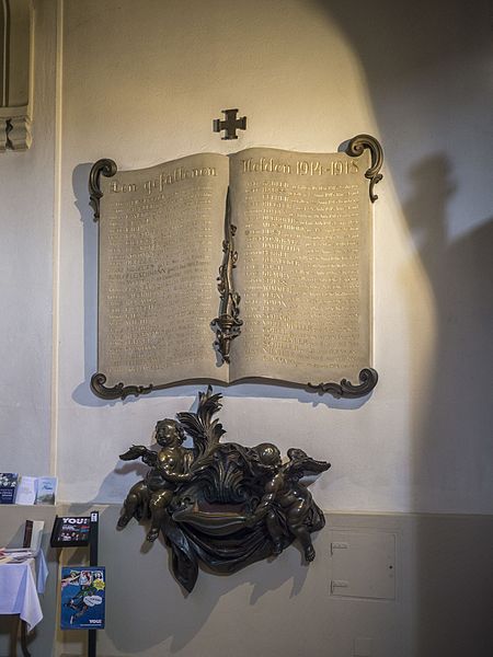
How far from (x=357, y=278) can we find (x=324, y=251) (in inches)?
8.1

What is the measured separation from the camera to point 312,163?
3.47m

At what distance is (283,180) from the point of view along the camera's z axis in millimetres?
3473

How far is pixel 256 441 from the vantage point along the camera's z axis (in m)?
3.48

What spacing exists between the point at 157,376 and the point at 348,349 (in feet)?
3.10

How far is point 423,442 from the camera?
3340 mm

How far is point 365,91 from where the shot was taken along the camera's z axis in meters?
3.49

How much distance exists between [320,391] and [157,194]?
4.16 ft

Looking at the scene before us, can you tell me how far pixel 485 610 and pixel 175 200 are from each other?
7.83 feet

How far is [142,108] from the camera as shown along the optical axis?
3.69 metres

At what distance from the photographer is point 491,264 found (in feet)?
10.9

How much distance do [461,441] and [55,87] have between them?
2.69 metres

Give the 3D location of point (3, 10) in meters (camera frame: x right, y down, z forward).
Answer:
(-1.25, -1.64, 3.72)

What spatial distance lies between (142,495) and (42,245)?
53.7 inches

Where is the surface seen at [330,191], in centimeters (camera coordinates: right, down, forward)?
(40, -66, 345)

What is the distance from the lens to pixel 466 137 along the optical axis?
11.1 feet

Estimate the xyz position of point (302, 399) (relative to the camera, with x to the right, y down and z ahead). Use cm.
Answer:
(27, 34, 345)

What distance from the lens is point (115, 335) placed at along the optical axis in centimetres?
360
